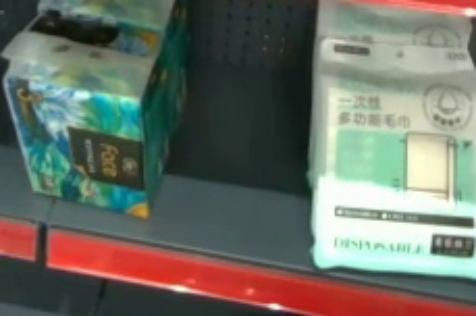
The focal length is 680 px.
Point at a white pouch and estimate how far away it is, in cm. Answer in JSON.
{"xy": [398, 161], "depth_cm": 68.7}
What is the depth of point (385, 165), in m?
0.686
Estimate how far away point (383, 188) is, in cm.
68.2
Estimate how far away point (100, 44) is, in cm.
63.3
